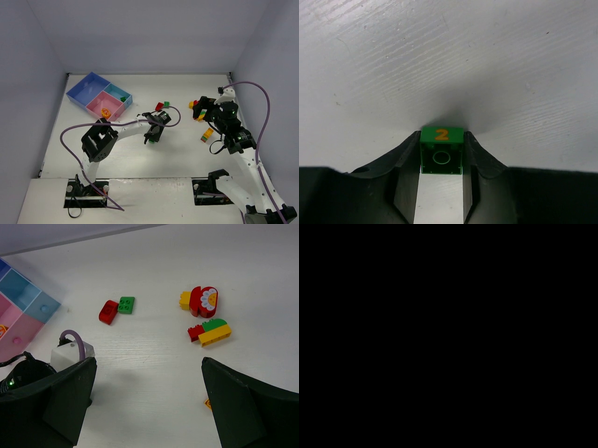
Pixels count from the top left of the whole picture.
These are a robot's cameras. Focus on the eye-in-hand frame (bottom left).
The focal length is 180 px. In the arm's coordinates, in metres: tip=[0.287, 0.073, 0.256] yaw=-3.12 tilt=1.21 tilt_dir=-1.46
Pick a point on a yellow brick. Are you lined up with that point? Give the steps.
Yellow brick: at (185, 300)
Going straight down, the gripper lands at: (179, 384)
Offset right in the picture ≈ 0.027 m
Offset up in the picture ≈ 0.179 m
Picture right, in the arm's axes = (cos(yaw), sin(yaw)) = (cos(-3.12), sin(-3.12)) = (-1.000, -0.022)
Picture up, in the arm's axes = (-sin(yaw), cos(yaw)) = (0.022, -1.000)
Move = offset right * picture right + offset up * picture up = 0.027 * (-1.000, -0.022) + 0.179 * (0.022, -1.000) = (-0.023, -0.180) m
New position = tip + move = (0.287, 0.073) + (-0.023, -0.180) = (0.264, -0.107) m
Length of the move = sqrt((-0.023)^2 + (-0.180)^2) = 0.181 m
Lined up (within 0.02 m)? 0.181 >= 0.02, so no
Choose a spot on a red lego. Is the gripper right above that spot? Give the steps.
Red lego: at (109, 311)
Going straight down, the gripper lands at: (179, 384)
Offset right in the picture ≈ -0.162 m
Offset up in the picture ≈ 0.181 m
Picture right, in the arm's axes = (cos(yaw), sin(yaw)) = (cos(-3.12), sin(-3.12)) = (-1.000, -0.022)
Picture up, in the arm's axes = (-sin(yaw), cos(yaw)) = (0.022, -1.000)
Move = offset right * picture right + offset up * picture up = -0.162 * (-1.000, -0.022) + 0.181 * (0.022, -1.000) = (0.166, -0.177) m
New position = tip + move = (0.287, 0.073) + (0.166, -0.177) = (0.453, -0.104) m
Length of the move = sqrt(0.166^2 + (-0.177)^2) = 0.243 m
Lined up (within 0.02 m)? 0.243 >= 0.02, so no
